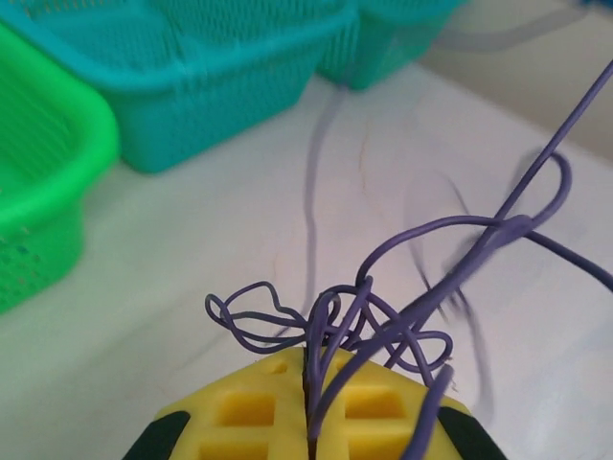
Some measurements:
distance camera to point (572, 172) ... 424 millimetres
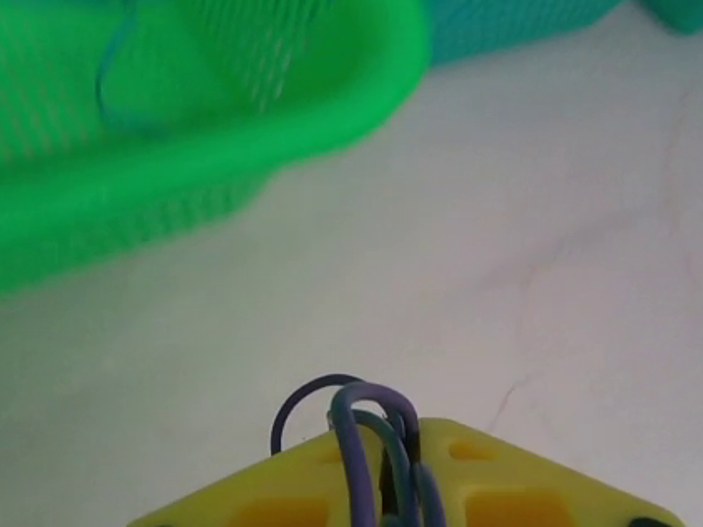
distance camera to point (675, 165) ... 368 millimetres
